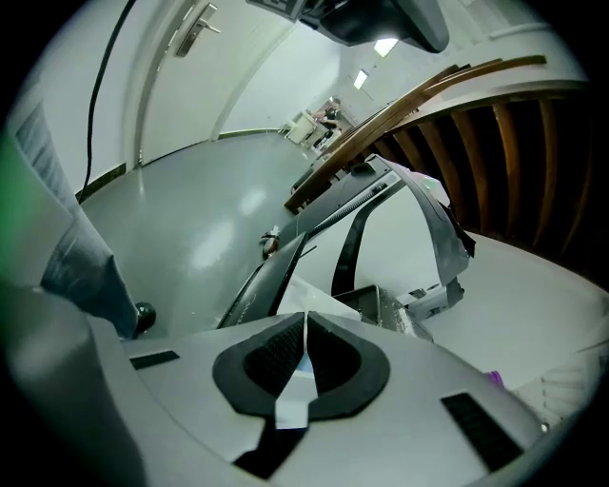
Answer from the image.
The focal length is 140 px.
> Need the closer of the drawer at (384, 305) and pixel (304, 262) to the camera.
Going with the drawer at (384, 305).
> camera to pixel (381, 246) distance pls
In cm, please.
It's roughly 44.2 centimeters from the lens.
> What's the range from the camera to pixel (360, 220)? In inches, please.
That's 20.5 inches.
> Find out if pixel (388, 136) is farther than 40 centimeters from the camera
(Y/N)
Y.
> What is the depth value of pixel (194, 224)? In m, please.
I'd estimate 0.857 meters.
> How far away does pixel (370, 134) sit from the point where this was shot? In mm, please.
It's about 1037 millimeters away.
